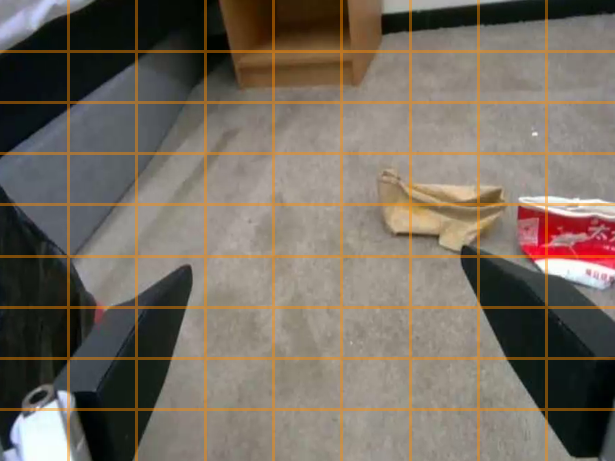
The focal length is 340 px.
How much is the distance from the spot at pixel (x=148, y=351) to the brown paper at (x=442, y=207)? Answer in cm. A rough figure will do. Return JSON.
{"estimate_cm": 50}
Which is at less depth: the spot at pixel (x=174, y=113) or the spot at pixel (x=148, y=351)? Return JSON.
{"estimate": "spot at pixel (x=148, y=351)"}
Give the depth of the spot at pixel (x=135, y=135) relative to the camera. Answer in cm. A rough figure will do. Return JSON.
{"estimate_cm": 84}
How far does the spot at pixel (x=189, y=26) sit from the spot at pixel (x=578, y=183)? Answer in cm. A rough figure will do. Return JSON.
{"estimate_cm": 116}
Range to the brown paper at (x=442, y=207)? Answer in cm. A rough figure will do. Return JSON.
{"estimate_cm": 53}
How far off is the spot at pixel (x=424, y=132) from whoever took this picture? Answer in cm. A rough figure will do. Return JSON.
{"estimate_cm": 73}
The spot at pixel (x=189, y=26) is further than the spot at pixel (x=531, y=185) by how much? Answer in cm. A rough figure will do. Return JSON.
{"estimate_cm": 61}
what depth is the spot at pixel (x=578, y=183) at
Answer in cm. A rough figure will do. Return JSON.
{"estimate_cm": 56}
